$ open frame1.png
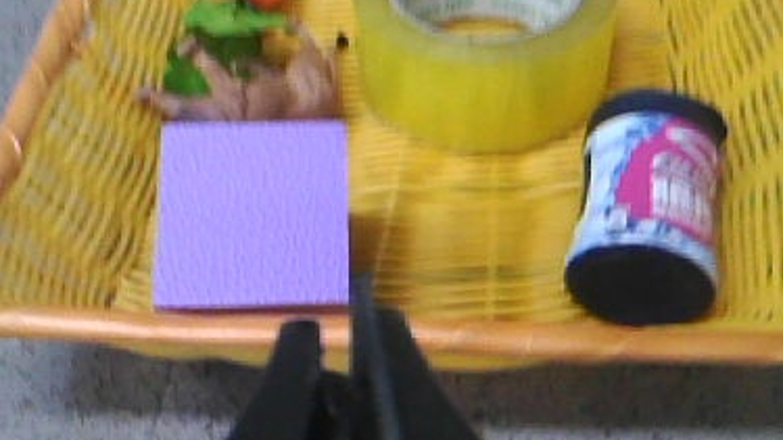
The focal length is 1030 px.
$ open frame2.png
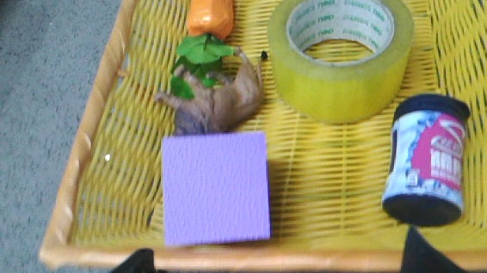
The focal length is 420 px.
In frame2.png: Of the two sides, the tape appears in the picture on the right.
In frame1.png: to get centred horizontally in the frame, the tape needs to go left.
